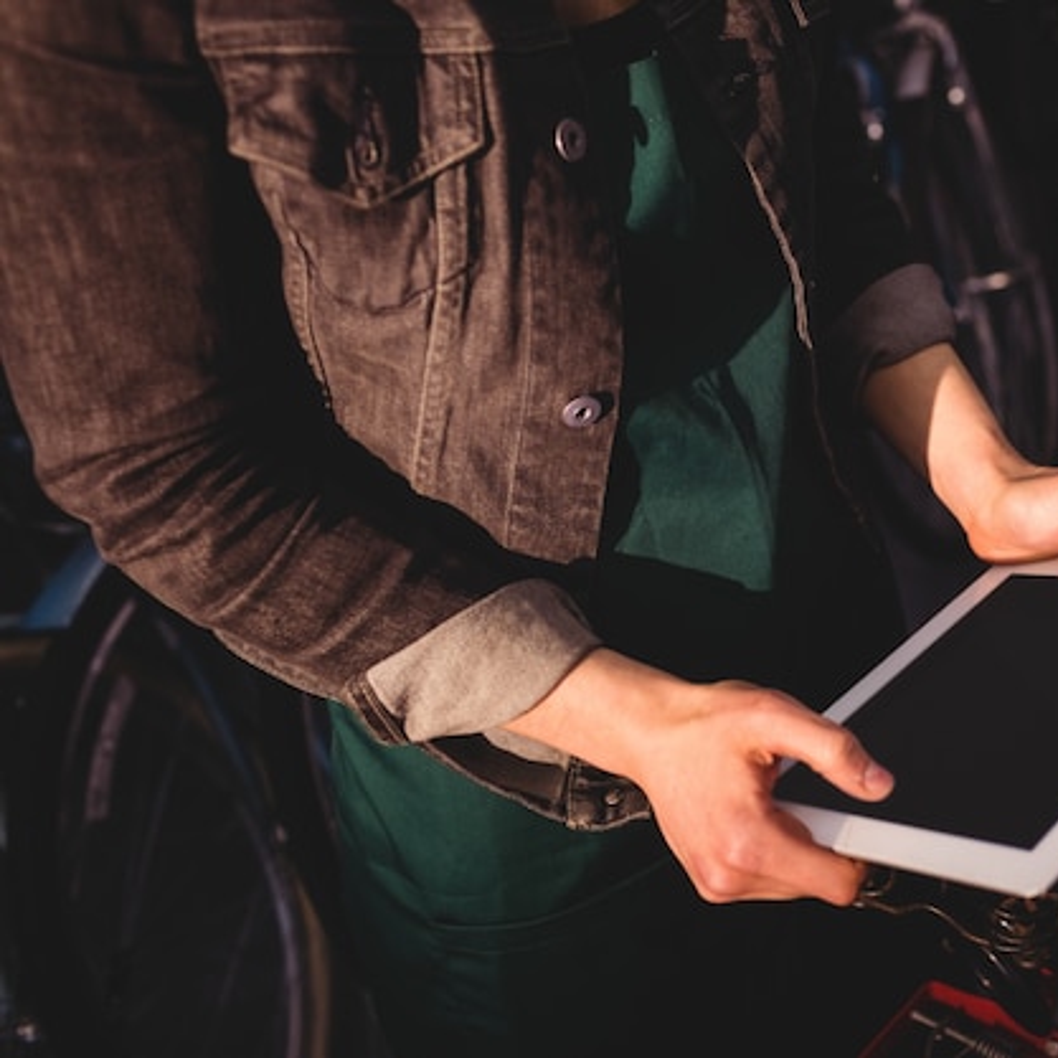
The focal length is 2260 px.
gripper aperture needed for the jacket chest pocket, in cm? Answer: Roughly 11.3 cm.
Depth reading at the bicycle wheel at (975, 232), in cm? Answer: The bicycle wheel at (975, 232) sits about 276.6 cm away.
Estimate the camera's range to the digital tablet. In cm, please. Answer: Close to 97.5 cm.
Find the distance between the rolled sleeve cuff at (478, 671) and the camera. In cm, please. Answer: It's about 94.7 cm away.
